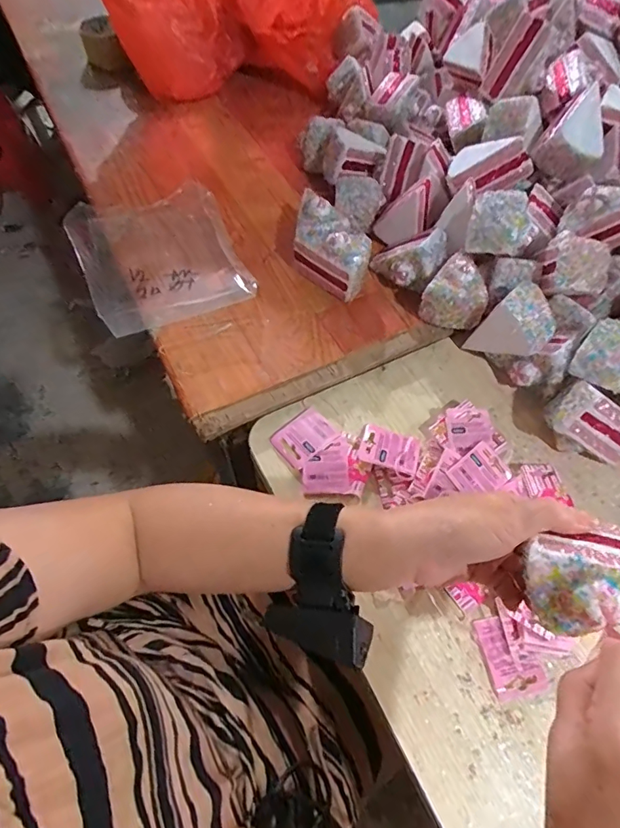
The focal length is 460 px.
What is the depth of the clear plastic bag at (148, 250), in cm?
57.4
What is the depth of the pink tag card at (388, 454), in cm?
46.8
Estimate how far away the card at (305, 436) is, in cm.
47.4
